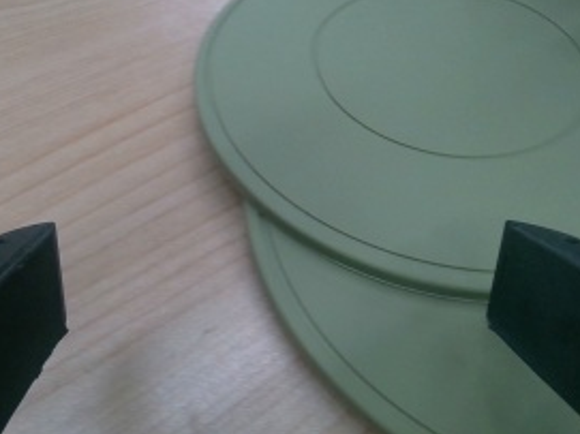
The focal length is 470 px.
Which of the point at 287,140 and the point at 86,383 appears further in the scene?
the point at 287,140

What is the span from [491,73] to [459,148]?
0.04 m

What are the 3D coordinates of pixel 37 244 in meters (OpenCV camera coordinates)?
(-0.043, 0.005, 0.074)

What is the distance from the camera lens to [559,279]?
0.08 metres

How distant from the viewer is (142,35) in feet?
0.60

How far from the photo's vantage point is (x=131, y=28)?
0.19 metres

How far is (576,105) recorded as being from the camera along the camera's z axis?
6.02 inches

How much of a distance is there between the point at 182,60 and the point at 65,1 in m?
0.07

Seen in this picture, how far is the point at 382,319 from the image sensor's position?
11.6 centimetres

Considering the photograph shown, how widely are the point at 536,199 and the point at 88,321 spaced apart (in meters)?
0.12

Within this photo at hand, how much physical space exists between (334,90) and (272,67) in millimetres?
22

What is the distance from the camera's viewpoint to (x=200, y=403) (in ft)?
0.37

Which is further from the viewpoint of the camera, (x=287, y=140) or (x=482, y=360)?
(x=287, y=140)

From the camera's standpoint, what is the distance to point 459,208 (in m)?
0.12

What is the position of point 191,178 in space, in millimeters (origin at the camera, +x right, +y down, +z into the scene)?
(-32, -12, 147)

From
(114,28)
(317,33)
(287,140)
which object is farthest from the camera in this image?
(114,28)

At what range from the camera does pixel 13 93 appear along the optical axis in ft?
0.54

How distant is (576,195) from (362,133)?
55mm

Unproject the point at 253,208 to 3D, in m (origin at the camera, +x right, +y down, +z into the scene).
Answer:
(-0.011, -0.002, 0.133)

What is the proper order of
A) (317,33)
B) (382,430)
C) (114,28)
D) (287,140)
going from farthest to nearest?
(114,28), (317,33), (287,140), (382,430)

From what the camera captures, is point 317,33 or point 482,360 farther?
point 317,33

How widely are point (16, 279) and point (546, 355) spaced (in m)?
0.09

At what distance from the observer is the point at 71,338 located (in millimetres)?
117
